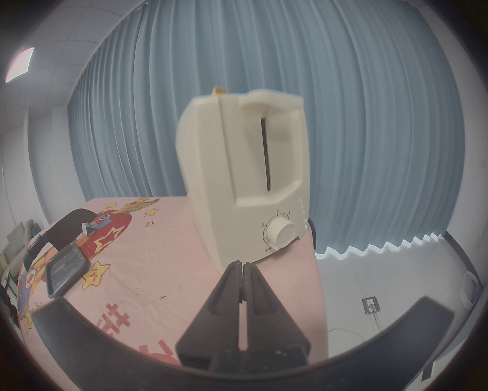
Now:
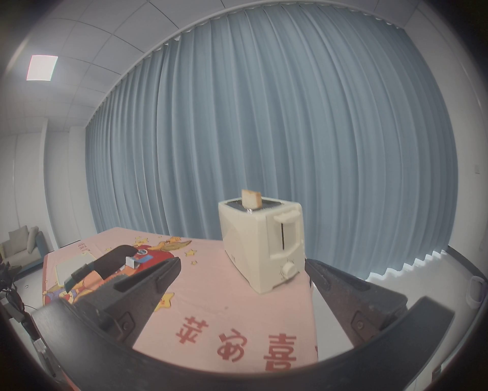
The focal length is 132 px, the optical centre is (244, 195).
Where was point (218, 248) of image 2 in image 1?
[184, 204]
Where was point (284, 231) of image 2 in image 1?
[269, 147]
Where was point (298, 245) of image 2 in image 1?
[298, 184]
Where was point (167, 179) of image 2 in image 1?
[146, 139]
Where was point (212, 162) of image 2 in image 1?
hidden
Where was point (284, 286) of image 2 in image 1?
[269, 262]
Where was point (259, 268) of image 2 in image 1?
[213, 226]
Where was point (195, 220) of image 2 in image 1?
[180, 183]
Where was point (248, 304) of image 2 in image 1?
[199, 296]
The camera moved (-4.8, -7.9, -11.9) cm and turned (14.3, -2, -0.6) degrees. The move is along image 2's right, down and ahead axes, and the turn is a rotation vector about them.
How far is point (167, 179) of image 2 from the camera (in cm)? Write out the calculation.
Same point in image 1: (146, 139)
Lens distortion: too large to triangulate
Estimated depth: about 109.2 cm
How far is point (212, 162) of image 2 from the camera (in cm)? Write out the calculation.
Same point in image 1: hidden, so can't triangulate
Estimated depth: about 96.9 cm
